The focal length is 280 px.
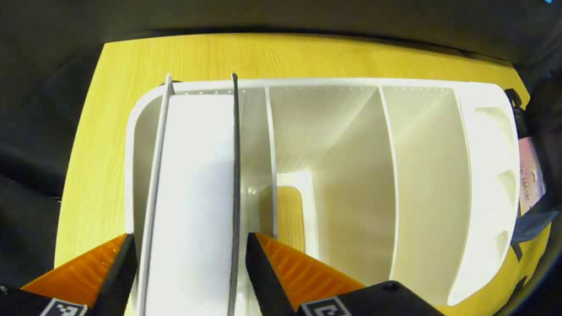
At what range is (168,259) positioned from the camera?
0.356 ft

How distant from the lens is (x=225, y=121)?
145mm

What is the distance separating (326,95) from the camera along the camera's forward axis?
18.3 centimetres

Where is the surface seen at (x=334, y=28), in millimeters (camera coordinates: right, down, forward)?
(110, -243, 417)

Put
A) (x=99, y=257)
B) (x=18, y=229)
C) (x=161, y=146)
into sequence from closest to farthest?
(x=99, y=257), (x=161, y=146), (x=18, y=229)

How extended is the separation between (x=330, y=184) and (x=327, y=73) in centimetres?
23.2

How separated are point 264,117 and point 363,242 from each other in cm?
14.5

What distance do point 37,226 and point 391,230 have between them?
0.618 m

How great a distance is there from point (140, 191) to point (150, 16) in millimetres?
327

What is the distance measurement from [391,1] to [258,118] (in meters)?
0.340

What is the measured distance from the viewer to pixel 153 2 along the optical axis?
288mm

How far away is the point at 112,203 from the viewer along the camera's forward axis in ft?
0.907

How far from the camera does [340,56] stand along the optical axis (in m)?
0.445

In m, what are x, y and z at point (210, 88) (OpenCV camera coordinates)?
(-0.041, -0.047, 0.152)

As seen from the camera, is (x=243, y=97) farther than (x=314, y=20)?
No

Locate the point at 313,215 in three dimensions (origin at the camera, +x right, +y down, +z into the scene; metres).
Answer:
(0.044, 0.080, 0.335)

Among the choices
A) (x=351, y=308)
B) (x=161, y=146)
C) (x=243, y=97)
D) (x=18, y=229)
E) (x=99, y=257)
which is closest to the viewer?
(x=351, y=308)

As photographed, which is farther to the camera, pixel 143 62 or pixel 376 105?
pixel 143 62

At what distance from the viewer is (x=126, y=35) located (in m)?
0.341

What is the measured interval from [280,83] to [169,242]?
4.80 inches

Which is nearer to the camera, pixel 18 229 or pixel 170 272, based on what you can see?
pixel 170 272

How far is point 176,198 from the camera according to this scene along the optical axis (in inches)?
4.78

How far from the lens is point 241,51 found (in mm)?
412
